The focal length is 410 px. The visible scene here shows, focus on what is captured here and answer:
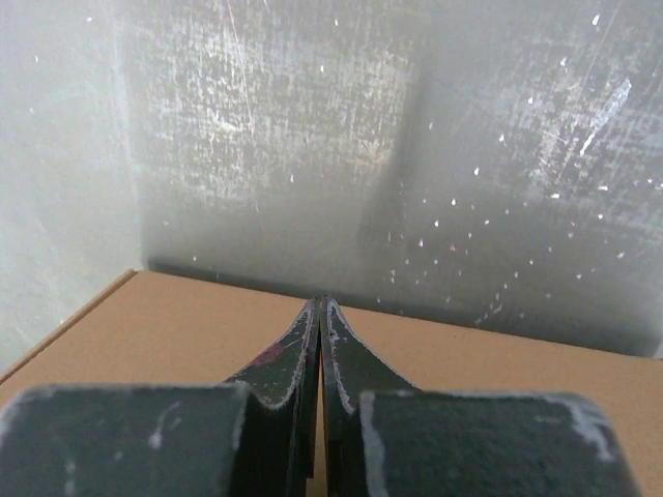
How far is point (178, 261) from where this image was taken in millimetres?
226

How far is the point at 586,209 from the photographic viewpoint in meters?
0.154

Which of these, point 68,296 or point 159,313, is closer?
point 159,313

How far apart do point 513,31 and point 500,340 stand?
122 millimetres

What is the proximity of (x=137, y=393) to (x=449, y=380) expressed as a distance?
0.482 feet

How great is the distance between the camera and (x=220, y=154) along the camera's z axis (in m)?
0.186

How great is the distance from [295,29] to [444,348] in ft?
0.464

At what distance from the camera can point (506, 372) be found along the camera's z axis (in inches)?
6.48

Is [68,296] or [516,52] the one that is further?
[68,296]

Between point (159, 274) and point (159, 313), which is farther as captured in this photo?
point (159, 274)

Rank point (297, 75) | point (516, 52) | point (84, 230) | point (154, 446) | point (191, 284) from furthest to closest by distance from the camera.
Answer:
point (84, 230), point (191, 284), point (297, 75), point (516, 52), point (154, 446)

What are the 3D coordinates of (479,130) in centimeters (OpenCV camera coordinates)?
(5.5, -4.5, 15.1)

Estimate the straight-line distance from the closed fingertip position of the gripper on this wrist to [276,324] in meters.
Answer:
0.045

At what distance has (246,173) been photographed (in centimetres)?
18.7

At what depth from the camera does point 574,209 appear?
0.509ft

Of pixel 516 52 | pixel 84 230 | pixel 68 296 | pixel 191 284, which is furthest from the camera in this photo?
pixel 68 296

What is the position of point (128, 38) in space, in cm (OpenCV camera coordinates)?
(-8.6, -9.1, 17.1)

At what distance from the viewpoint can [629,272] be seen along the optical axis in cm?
16.1

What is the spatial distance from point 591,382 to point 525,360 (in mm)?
25

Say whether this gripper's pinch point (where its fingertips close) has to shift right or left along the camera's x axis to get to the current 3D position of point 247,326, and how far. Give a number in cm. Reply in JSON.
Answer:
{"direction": "left", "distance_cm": 3.5}

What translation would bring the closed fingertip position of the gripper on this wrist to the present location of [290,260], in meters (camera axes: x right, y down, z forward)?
(-0.017, -0.016, 0.055)

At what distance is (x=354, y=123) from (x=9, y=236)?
0.239 meters

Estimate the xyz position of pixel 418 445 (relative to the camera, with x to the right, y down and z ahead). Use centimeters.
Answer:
(0.7, 1.5, 3.1)

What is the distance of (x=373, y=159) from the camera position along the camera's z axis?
0.168 m

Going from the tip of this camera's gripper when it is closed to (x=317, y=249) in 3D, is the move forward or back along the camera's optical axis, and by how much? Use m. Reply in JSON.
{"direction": "forward", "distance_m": 0.048}

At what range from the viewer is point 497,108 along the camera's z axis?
0.477 feet

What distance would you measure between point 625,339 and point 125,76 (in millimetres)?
249
